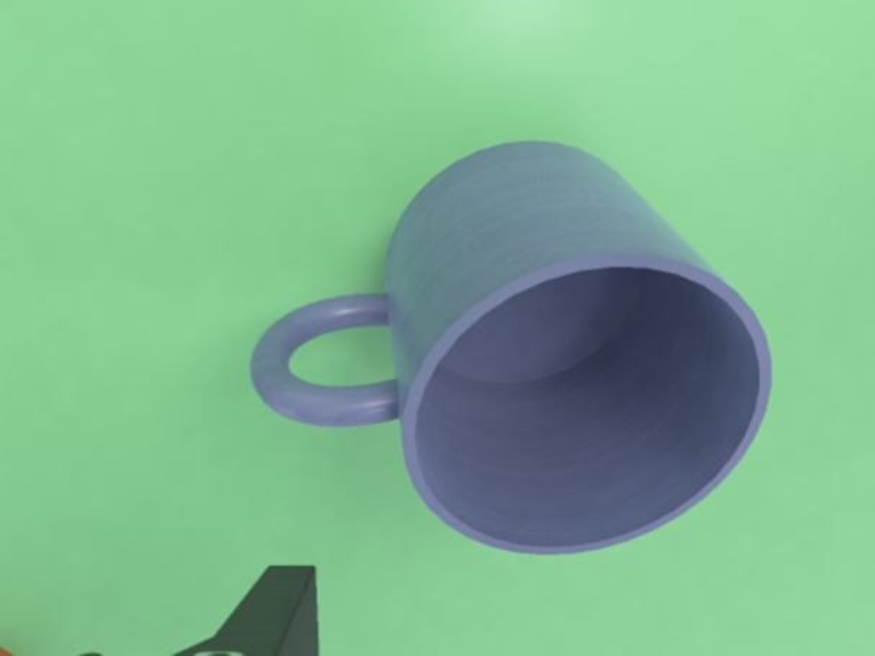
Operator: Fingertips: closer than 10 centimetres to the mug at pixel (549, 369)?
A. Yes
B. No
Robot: B
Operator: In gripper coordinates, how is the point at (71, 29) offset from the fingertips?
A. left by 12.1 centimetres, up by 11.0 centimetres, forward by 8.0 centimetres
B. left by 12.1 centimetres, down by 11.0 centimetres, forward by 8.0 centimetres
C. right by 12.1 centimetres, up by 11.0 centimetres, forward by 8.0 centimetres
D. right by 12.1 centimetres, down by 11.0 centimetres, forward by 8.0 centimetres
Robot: A
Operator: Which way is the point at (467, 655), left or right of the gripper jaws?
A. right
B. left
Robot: B
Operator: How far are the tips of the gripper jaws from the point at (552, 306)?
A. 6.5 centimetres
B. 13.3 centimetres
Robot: B
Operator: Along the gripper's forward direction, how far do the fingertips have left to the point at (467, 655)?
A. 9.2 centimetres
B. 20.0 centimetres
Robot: B
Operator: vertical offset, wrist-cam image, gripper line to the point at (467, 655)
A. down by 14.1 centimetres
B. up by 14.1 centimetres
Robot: A
